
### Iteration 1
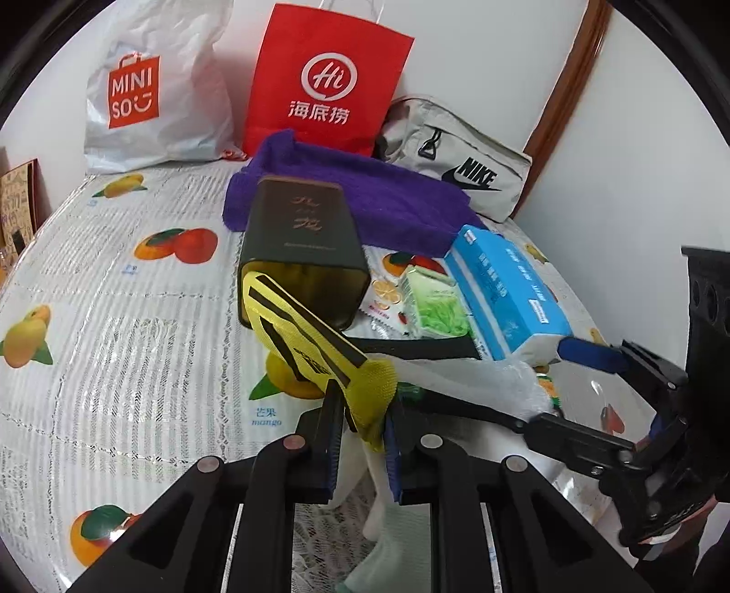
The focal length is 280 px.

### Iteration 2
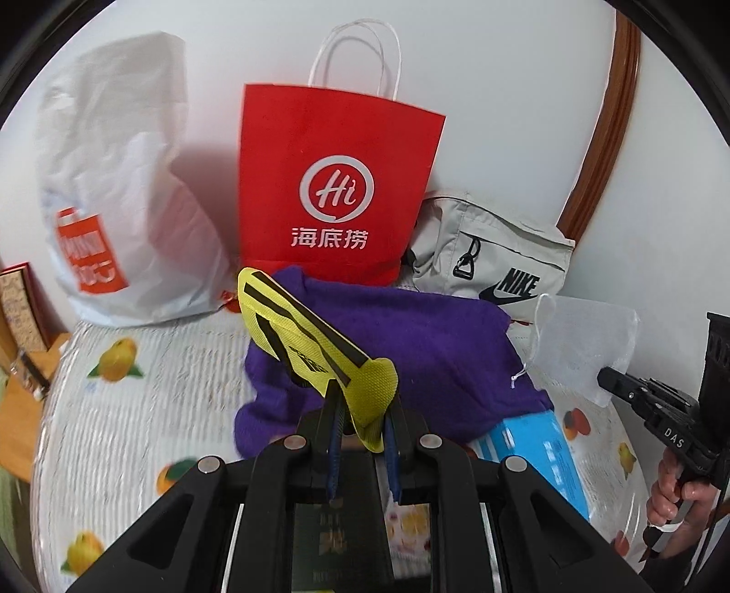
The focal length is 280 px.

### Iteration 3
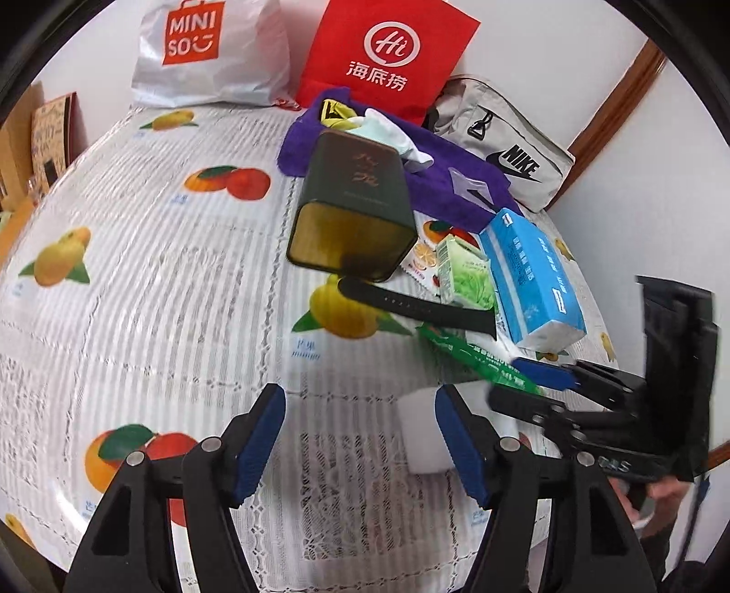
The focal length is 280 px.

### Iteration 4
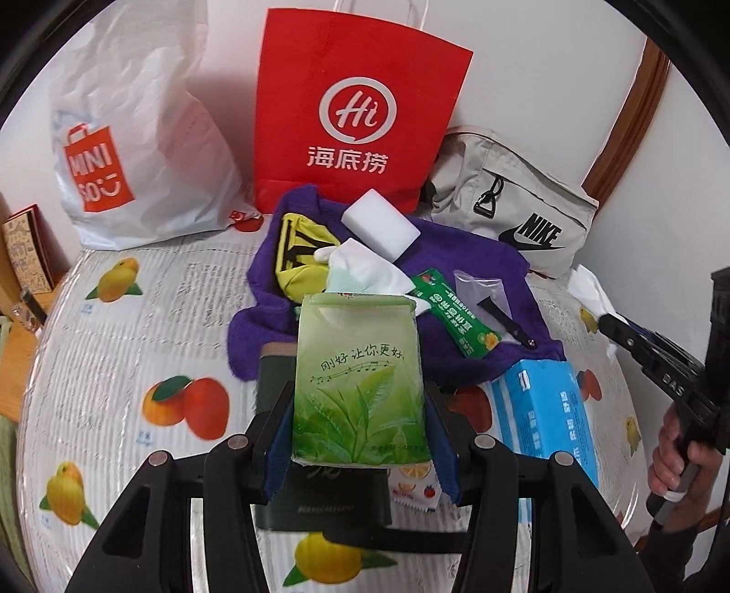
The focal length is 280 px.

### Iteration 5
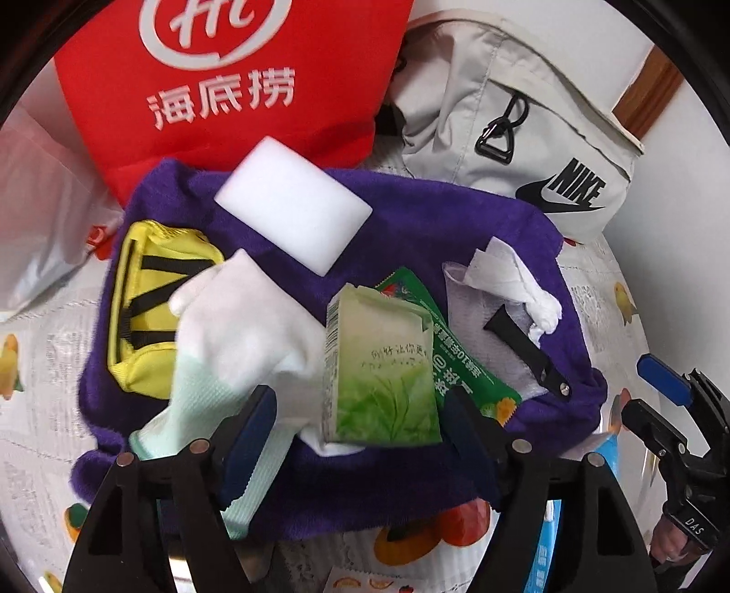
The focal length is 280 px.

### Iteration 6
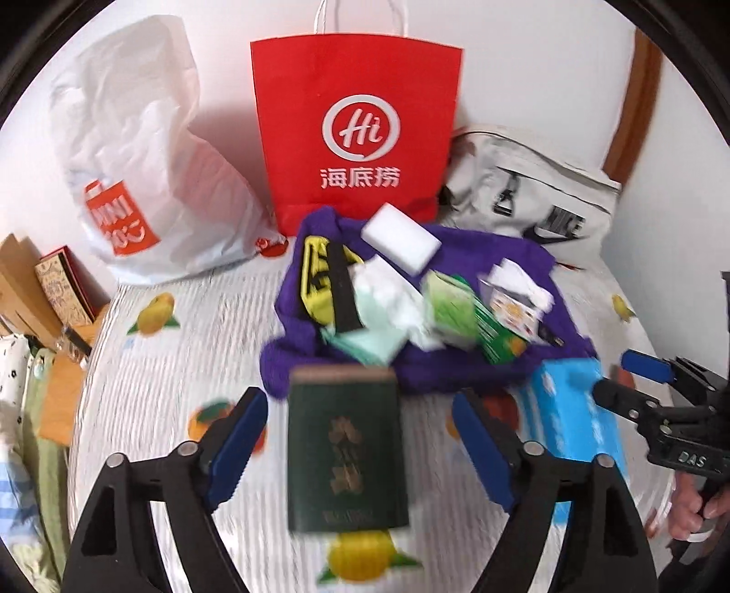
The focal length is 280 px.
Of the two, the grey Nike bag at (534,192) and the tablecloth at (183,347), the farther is the grey Nike bag.
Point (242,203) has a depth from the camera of 0.307 m.
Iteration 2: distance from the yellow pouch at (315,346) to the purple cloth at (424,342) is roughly 0.276 m
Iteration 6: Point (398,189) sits 0.334 m from the camera.
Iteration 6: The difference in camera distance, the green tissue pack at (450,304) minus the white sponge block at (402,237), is -0.057 m.
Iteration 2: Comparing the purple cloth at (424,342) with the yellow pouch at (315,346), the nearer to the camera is the yellow pouch.
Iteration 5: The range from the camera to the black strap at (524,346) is 0.186 m.
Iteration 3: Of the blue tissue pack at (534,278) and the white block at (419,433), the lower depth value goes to the white block.
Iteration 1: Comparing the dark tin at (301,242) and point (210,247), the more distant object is point (210,247).
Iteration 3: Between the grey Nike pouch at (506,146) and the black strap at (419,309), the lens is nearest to the black strap.
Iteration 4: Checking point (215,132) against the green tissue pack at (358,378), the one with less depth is the green tissue pack at (358,378).
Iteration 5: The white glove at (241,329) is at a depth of 0.116 m.
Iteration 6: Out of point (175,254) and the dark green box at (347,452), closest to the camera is the dark green box at (347,452).
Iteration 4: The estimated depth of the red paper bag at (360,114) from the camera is 0.251 m.
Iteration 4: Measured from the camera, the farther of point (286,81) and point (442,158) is point (442,158).
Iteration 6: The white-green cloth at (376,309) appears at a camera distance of 0.252 m.
